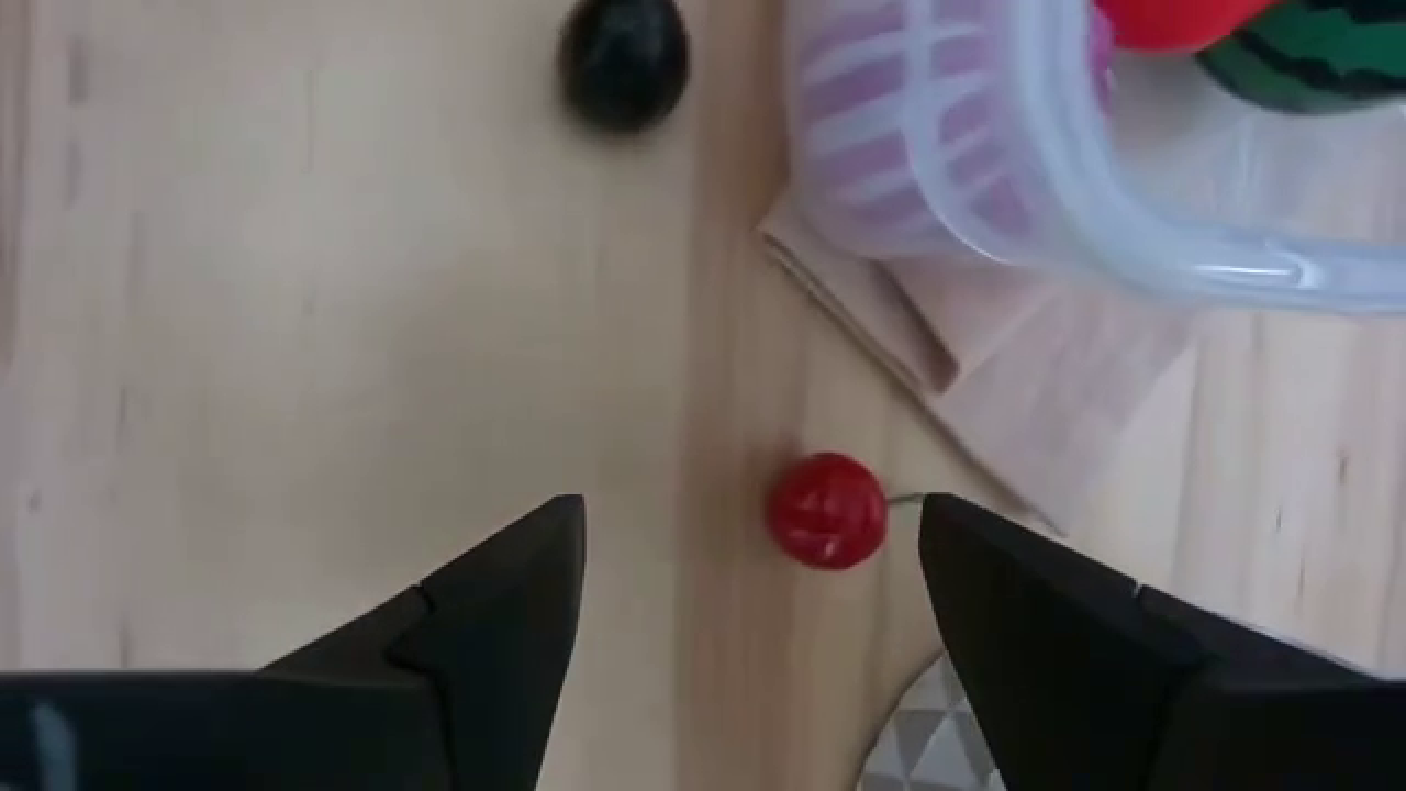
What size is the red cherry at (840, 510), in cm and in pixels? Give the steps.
True span ≈ 2.3 cm
Edges: (767, 510), (886, 510)
Apparent span = 886 − 767 = 119 px
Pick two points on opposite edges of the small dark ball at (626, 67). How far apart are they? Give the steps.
True span ≈ 2.2 cm
Edges: (559, 67), (688, 67)
Apparent span = 688 − 559 = 129 px
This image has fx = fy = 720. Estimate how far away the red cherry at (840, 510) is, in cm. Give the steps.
Distance = focal length × true span / apparent span = 720 × 2.3 / 119 = 13.9 cm
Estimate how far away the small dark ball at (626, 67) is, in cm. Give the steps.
Distance = focal length × true span / apparent span = 720 × 2.2 / 129 = 12.3 cm
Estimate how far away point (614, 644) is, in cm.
14.0
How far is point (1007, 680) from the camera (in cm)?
8.4
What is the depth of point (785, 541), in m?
0.139
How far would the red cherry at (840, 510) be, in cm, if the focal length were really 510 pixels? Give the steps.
Distance = focal length × true span / apparent span = 510 × 2.3 / 119 = 9.9 cm
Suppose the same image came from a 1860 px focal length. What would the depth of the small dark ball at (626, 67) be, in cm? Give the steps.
Distance = focal length × true span / apparent span = 1860 × 2.2 / 129 = 31.7 cm
